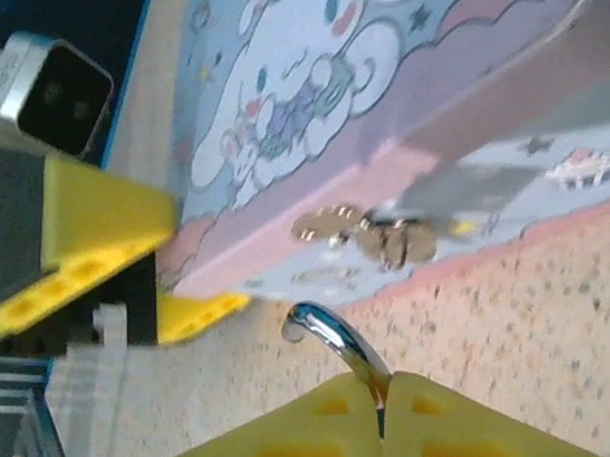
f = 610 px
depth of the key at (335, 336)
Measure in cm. That's 10 centimetres.
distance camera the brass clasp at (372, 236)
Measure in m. Around 0.15 metres.
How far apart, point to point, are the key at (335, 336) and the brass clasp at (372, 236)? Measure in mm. ~57 millimetres
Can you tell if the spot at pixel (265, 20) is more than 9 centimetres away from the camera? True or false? True.
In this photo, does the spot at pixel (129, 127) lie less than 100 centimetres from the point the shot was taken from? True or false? True.
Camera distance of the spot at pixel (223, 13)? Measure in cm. Its depth is about 21 centimetres.
